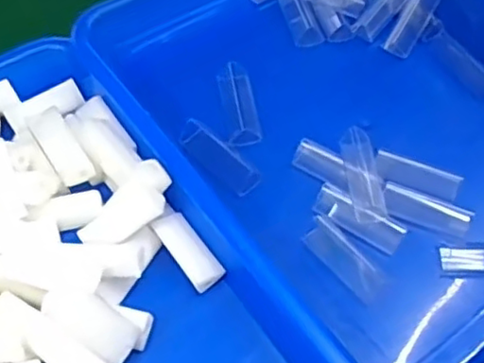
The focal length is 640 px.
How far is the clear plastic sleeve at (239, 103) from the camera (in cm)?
39.5
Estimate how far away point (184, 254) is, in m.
0.344
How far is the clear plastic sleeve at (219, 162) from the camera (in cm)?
37.8
